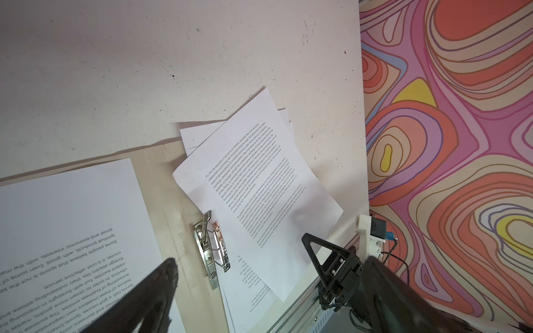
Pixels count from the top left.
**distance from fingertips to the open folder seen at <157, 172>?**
~18.4 cm.

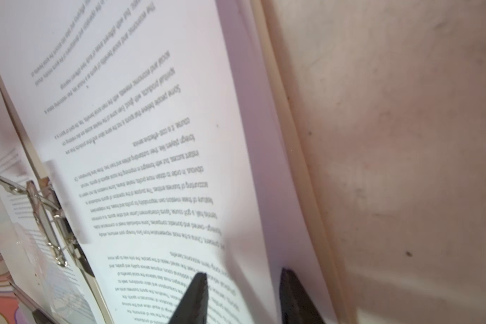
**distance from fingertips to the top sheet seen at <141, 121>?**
~8.4 cm.

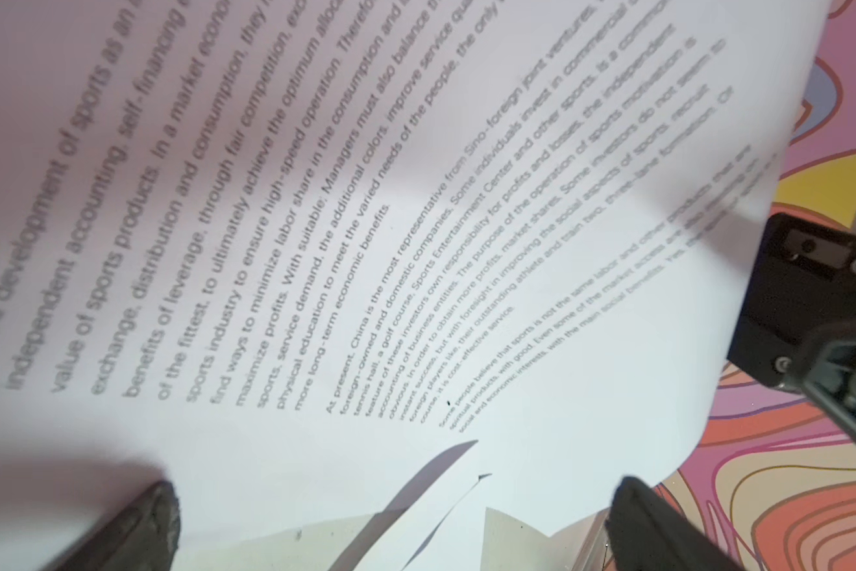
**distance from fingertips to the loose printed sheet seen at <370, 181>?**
~7.3 cm.

